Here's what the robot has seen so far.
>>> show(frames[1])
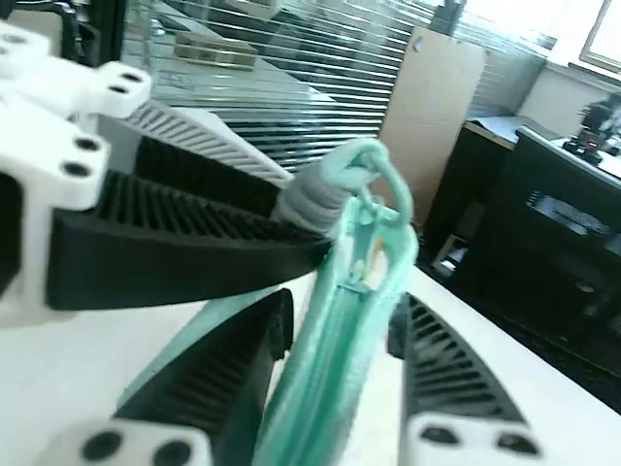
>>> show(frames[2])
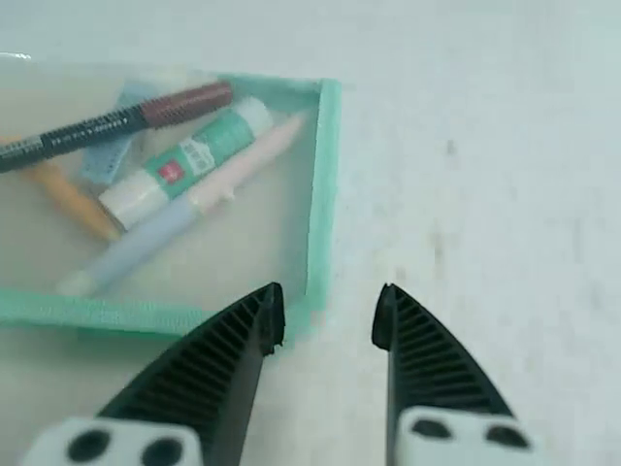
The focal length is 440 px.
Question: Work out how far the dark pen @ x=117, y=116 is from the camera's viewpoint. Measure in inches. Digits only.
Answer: 8.8

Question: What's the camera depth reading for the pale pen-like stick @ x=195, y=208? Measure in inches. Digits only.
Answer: 8.4

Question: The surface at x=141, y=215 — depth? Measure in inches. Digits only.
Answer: 8.2

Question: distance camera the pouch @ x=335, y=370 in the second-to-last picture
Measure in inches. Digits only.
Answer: 4.6

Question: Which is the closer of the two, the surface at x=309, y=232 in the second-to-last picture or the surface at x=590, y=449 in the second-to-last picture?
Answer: surface at x=309, y=232 in the second-to-last picture

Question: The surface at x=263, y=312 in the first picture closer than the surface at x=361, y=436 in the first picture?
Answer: yes

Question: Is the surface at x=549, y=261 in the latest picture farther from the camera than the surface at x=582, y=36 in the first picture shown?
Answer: no

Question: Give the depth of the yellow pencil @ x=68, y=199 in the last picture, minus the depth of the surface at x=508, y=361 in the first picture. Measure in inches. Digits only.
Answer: -10.2

